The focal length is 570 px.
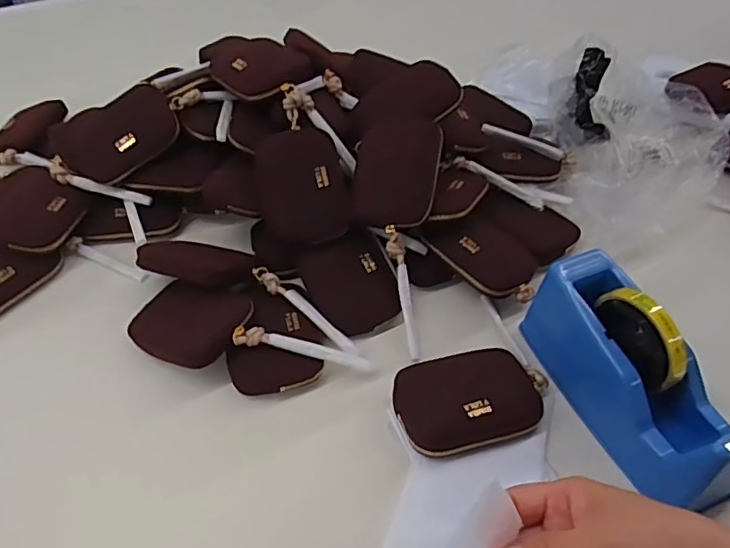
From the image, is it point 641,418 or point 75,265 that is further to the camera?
point 75,265

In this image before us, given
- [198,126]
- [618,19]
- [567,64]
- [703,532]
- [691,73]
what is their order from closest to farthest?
[703,532] < [198,126] < [567,64] < [691,73] < [618,19]

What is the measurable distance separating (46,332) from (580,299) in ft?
1.741

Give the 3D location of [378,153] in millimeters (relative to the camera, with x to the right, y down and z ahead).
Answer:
(13, -122, 575)

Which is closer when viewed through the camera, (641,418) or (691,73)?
(641,418)

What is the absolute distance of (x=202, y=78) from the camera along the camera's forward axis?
0.644 metres

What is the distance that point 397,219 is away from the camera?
55.2cm

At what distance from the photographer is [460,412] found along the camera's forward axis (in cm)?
45.5

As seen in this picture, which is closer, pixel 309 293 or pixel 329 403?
pixel 329 403

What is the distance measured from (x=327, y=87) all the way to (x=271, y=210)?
186 millimetres

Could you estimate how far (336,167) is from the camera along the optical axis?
56.8cm

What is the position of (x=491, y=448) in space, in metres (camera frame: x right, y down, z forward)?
(0.100, 0.138, 0.447)

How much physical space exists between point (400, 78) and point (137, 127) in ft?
0.976

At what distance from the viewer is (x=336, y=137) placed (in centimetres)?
59.9

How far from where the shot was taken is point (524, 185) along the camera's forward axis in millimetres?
636

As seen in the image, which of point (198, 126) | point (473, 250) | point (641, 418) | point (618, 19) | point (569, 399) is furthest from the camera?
point (618, 19)

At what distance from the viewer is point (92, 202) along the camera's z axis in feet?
2.103

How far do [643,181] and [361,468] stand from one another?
1.511 feet

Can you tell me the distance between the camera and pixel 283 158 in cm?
57.3

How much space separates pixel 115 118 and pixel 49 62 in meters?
0.638

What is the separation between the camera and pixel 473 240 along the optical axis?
1.844ft

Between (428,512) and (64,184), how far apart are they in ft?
1.688

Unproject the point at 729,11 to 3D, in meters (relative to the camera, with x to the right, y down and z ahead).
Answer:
(0.860, -0.619, 1.339)
